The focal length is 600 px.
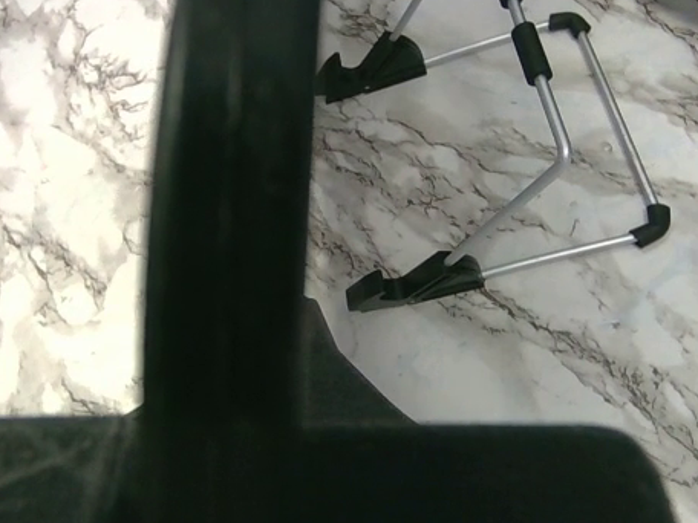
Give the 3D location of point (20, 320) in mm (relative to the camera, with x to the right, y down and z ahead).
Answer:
(-238, 43, 420)

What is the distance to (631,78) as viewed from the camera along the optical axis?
1.158 feet

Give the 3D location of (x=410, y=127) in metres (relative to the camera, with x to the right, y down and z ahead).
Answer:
(0.039, -0.086, 0.384)

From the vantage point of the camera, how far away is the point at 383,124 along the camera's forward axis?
391 mm

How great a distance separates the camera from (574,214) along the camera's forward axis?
33.5 centimetres

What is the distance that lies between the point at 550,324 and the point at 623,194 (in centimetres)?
8.3

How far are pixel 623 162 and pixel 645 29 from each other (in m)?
0.090

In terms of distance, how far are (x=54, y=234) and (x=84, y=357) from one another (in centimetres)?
10.7

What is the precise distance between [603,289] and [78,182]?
373mm

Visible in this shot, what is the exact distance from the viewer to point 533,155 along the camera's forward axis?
1.162 ft

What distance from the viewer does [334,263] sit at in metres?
0.366

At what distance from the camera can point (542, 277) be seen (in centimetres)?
32.9

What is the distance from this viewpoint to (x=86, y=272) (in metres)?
0.418

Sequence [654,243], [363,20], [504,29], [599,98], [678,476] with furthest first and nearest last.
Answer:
1. [363,20]
2. [504,29]
3. [599,98]
4. [654,243]
5. [678,476]

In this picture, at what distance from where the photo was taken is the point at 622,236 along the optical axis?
0.325 meters

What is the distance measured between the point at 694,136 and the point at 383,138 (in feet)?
0.569

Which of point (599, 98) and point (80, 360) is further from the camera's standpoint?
point (80, 360)

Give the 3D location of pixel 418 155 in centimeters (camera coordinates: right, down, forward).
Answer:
(4.3, -6.6, 37.6)

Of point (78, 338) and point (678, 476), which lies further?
point (78, 338)

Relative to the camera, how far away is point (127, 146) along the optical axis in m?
0.449

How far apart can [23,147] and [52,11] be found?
0.151m

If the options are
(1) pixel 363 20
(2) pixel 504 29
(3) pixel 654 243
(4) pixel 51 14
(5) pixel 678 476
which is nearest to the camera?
(5) pixel 678 476

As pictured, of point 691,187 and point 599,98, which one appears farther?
point 599,98
